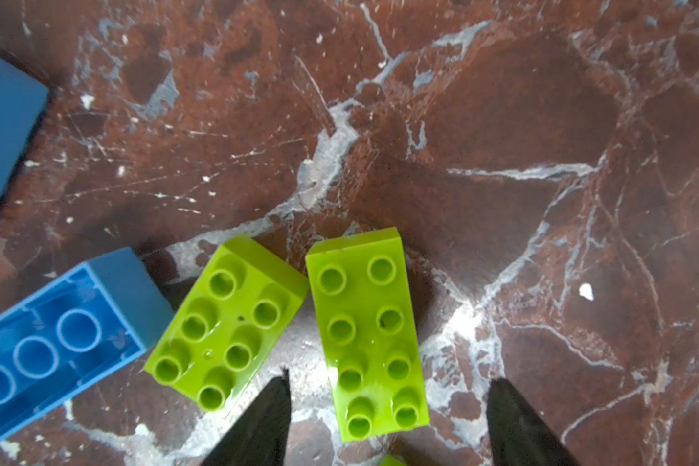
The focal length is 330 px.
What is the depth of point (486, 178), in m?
0.127
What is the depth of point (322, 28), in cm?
11.8
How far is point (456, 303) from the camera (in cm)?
13.2
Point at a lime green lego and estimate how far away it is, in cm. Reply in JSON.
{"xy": [248, 292], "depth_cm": 10.8}
